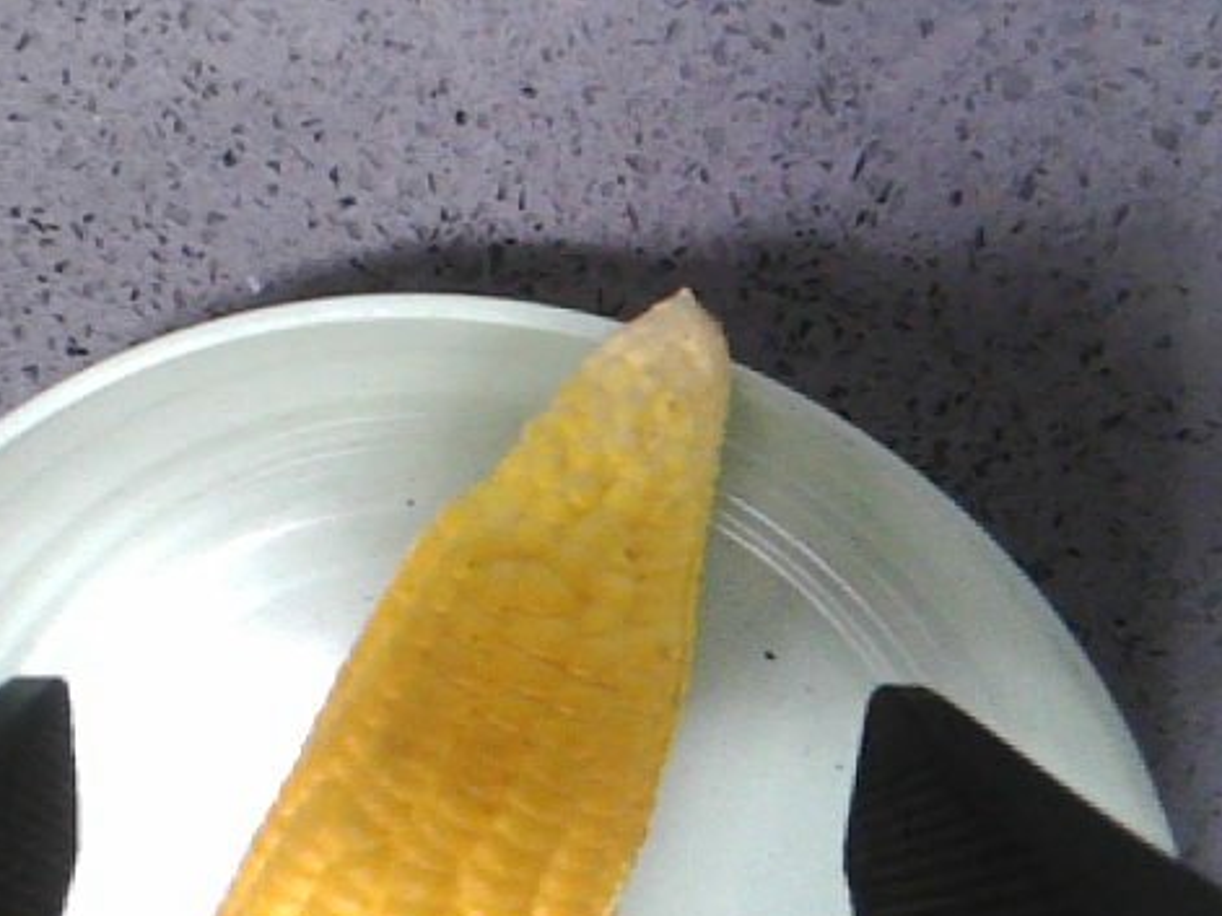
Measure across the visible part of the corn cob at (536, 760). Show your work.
Actual size ≈ 3.9 cm
Endpoints: (341, 673), (649, 811)
Size in pixels = sqrt((649 - 341)^2 + (811 - 673)^2) = 338 px
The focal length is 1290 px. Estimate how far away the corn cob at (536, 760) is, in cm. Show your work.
Distance = focal length * actual size / size in pixels = 1290 * 3.9 / 338 = 14.9 cm
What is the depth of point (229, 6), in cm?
19.1
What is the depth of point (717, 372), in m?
0.15
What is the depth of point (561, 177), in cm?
18.7
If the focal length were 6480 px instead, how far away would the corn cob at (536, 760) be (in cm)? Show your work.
Distance = focal length * actual size / size in pixels = 6480 * 3.9 / 338 = 74.8 cm
